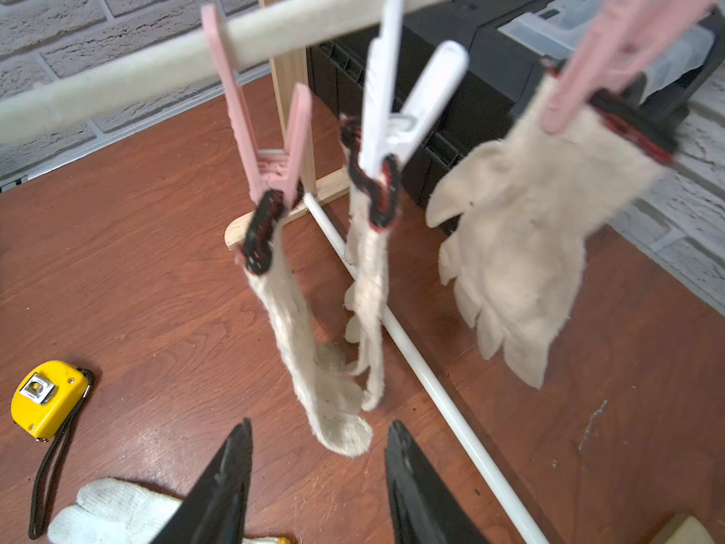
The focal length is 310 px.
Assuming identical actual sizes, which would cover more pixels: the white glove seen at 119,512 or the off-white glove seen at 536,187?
the off-white glove
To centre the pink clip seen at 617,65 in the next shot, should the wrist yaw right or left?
right
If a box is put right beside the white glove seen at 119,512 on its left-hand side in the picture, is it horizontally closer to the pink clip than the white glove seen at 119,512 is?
no
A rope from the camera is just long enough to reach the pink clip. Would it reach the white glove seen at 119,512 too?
no
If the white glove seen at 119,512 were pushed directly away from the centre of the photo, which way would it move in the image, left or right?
left
